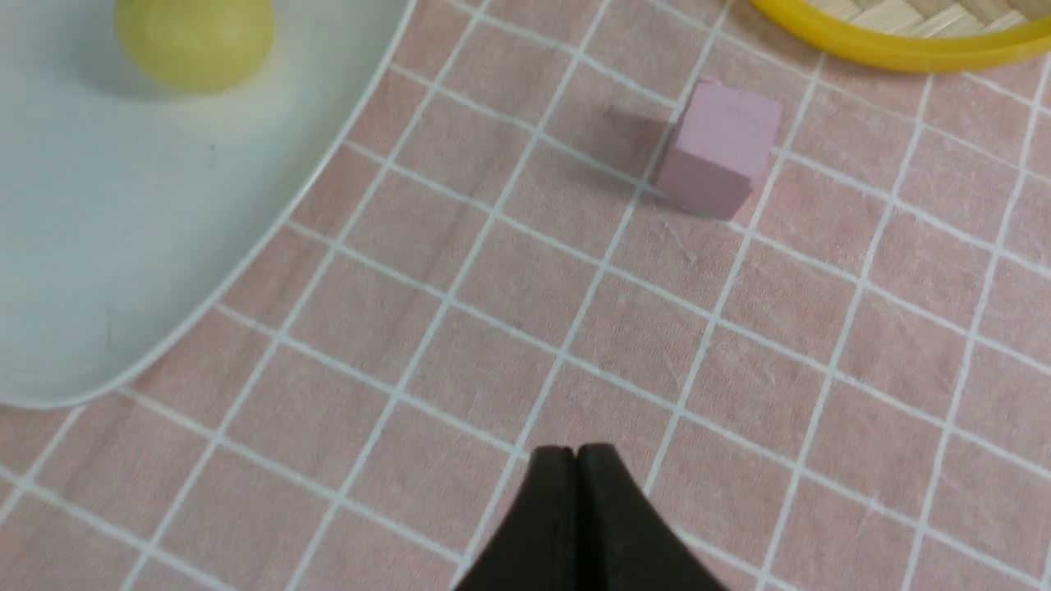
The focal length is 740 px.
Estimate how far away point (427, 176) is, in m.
0.300
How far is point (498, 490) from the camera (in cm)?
26.4
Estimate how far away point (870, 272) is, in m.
0.303
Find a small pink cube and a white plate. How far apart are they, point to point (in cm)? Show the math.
Small pink cube: at (719, 148), depth ≈ 27.5 cm
White plate: at (123, 246), depth ≈ 27.7 cm
Difference in the image plane ≈ 22.3 cm
Depth difference = 27.7 - 27.5 = 0.2 cm
Total distance = √(difference in the image plane² + depth difference²) = √(22.3² + 0.2²) = 22.3 cm
